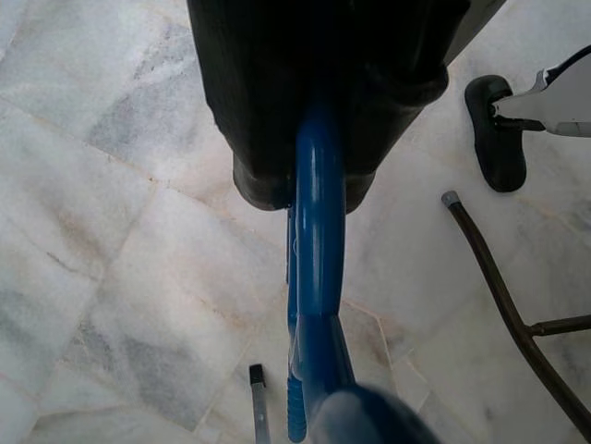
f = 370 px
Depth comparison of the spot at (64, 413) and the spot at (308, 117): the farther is the spot at (64, 413).
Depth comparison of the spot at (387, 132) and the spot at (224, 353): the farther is the spot at (224, 353).
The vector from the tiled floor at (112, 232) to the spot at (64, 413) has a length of 33.0 cm.
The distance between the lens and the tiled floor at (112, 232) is 63.2 cm.
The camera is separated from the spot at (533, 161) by 62.1 cm.
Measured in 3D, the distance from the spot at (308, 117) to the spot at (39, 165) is 71.6 cm.
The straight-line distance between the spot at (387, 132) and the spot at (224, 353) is 62.3 cm.
